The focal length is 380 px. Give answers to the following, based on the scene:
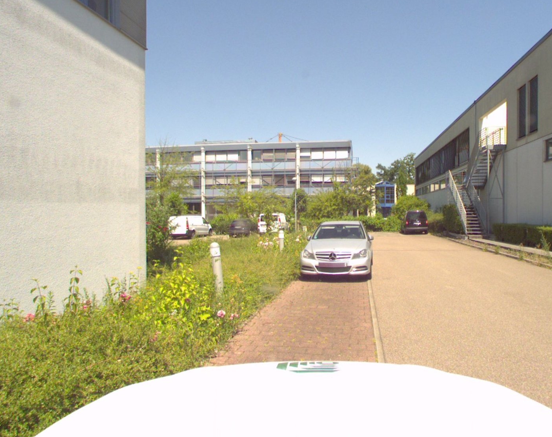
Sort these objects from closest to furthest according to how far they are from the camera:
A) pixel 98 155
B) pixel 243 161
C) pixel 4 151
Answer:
1. pixel 4 151
2. pixel 98 155
3. pixel 243 161

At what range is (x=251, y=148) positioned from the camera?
47043 millimetres

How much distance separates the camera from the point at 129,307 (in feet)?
18.1

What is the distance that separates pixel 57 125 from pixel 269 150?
39.4m

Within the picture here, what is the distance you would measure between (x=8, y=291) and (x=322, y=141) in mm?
42639

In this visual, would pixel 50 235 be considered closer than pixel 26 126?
No

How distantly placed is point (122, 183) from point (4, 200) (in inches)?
129

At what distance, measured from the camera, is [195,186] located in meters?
48.2

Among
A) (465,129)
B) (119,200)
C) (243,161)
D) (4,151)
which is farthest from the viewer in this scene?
(243,161)

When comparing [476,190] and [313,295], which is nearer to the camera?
[313,295]

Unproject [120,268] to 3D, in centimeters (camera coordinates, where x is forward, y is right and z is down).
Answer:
(1015, -396, 127)

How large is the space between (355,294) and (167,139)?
127 feet

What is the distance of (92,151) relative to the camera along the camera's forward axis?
924cm

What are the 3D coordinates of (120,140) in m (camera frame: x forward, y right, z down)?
(10.20, -3.96, -1.99)

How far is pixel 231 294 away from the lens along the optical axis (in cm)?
551

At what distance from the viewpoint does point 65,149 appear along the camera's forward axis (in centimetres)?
851

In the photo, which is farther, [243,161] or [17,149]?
[243,161]

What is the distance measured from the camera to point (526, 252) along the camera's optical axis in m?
12.9

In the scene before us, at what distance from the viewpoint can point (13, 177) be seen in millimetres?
7361

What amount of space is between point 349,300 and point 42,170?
6.51 m

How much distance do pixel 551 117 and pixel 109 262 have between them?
18022 millimetres

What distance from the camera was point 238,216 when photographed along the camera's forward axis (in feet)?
127

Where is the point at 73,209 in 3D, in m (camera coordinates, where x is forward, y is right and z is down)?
(8.71, -4.39, -0.20)
